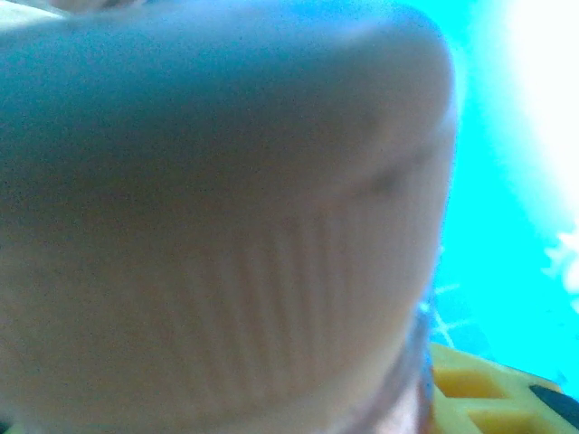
[request] the depth at the spot at pixel (485, 51)? No need to be exact.
[reply] 25 cm
[request] the depth at the spot at pixel (507, 216)? No need to be exact.
[reply] 28 cm
[request] the depth at the spot at pixel (545, 163)? No need to be exact.
[reply] 26 cm
